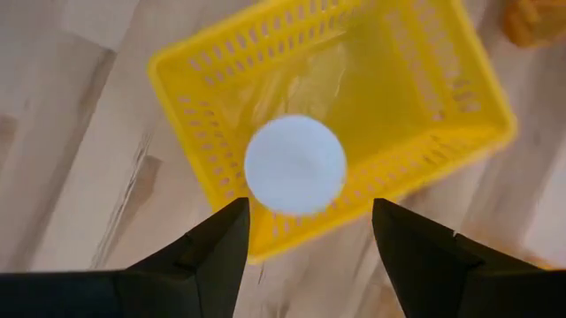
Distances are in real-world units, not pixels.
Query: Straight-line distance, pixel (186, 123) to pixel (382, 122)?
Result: 4.9 inches.
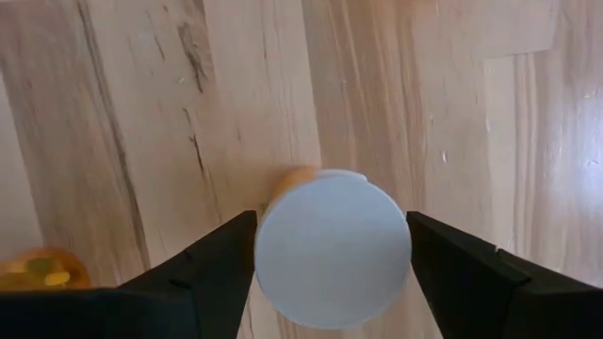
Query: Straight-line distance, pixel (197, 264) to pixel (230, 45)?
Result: 4.2 inches.
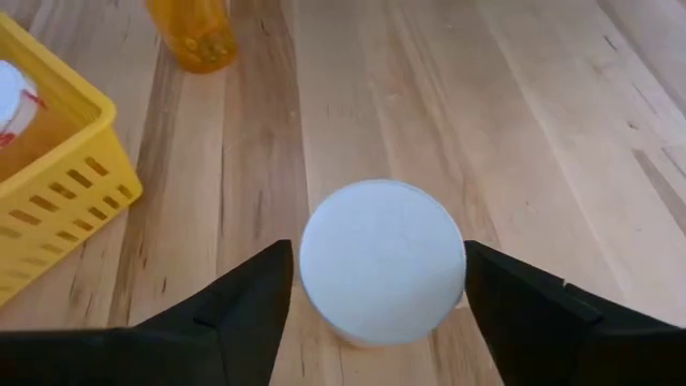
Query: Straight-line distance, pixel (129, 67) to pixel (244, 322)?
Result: 8.5 inches.
